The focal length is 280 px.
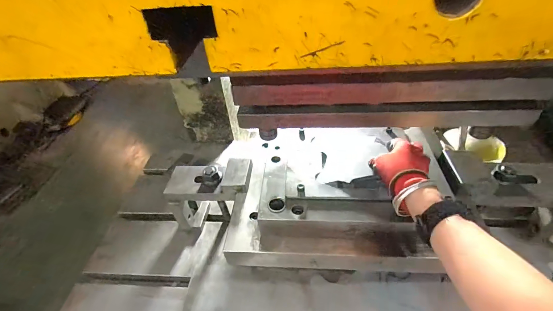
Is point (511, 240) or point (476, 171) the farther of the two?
point (511, 240)

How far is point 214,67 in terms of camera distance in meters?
0.178

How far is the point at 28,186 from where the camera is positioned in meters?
2.054

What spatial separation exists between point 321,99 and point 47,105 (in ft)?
8.870

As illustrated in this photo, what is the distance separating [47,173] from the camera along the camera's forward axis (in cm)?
217.2

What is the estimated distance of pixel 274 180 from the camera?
0.512 m

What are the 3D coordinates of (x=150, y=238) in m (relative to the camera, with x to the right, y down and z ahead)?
(-0.301, 0.198, 0.670)

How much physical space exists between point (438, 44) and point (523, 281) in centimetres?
21.8

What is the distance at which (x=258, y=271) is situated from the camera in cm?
59.4

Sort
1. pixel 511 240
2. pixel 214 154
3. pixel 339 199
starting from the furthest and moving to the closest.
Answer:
pixel 214 154 → pixel 511 240 → pixel 339 199

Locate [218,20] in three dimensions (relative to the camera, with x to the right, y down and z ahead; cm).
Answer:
(-3.2, -7.6, 15.8)

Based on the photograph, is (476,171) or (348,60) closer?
(348,60)

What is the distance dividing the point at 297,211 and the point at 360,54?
333 mm

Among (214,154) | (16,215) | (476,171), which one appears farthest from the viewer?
(16,215)

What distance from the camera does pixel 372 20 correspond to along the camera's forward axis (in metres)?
0.154

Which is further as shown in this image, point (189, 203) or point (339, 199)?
point (189, 203)

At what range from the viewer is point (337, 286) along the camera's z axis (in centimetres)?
55.3

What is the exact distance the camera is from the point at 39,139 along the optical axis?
2167 millimetres

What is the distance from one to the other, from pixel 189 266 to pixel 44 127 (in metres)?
2.327

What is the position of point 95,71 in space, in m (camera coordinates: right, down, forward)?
(-0.121, -0.056, 0.189)

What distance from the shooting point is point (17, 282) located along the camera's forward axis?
186.8 cm

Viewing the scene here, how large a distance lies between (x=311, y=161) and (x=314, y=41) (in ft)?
1.259

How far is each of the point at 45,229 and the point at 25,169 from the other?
1.555 feet
